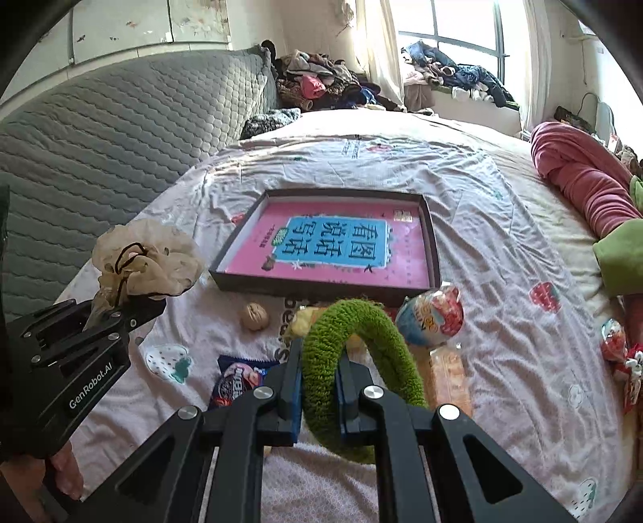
Question: Which has the lower depth value, point (526,303) or point (470,237)? Answer in a sentence.
Answer: It's point (526,303).

Question: Estimate the camera's range to point (334,155). (Unit: m) Tell me briefly.
Answer: Looks like 0.625 m.

Question: How far from the camera would you say point (298,194) is? (Unit: m) Tell me briefly.
Answer: Somewhere near 0.460 m.

Question: How far away from the viewer does point (335,200) sit? (Unit: m) Tell me briefly.
Answer: Roughly 0.449 m from the viewpoint.

Question: What's the depth of point (339,185) in this frame? (Unit: m) Tell me briefly.
Answer: Around 0.488 m.

Question: Range to point (253,93)? (Unit: m) Tell me briefly.
Answer: Estimated at 1.074 m.

